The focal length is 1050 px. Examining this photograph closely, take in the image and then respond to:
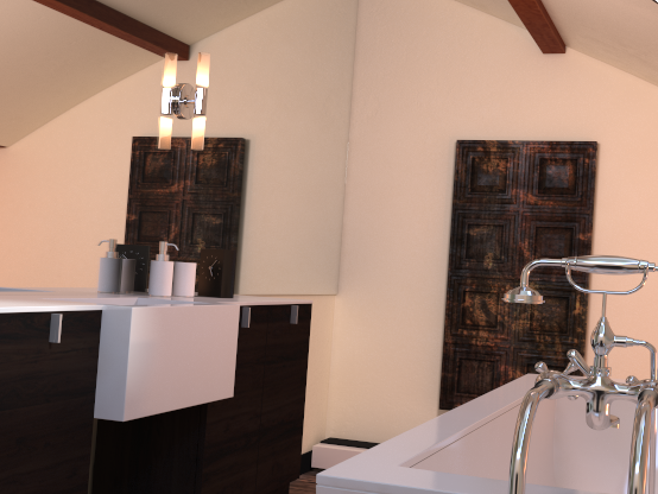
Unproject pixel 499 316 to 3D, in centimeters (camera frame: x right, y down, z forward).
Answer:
(79, 32, 491)

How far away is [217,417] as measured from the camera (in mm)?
3130

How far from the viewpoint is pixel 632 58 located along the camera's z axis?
4451mm

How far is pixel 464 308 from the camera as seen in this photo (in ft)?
16.3

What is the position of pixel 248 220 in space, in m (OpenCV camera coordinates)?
(-0.32, -0.11, 4.15)

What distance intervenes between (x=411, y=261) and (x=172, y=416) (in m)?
2.25

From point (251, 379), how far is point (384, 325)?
1.89 meters

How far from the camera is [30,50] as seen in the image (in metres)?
2.75

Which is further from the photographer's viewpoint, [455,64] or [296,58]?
[455,64]

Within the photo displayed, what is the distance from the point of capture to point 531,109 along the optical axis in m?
4.98

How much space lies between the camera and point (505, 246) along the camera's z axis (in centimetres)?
492

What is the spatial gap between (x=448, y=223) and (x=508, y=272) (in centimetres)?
38

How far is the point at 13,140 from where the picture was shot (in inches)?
106

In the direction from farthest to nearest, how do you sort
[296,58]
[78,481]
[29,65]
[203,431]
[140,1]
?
1. [296,58]
2. [140,1]
3. [203,431]
4. [29,65]
5. [78,481]

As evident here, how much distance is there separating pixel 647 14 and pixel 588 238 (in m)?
1.47

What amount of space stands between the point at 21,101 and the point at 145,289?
2.87ft

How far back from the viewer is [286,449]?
3.69 metres

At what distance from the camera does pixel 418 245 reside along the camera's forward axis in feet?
16.8

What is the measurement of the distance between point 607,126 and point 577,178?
0.28 meters

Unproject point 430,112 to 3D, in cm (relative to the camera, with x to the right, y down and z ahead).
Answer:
(49, -66, 514)

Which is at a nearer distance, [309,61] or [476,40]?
[309,61]

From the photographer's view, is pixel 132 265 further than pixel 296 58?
No

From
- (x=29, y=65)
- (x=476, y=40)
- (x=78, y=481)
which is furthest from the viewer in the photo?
(x=476, y=40)
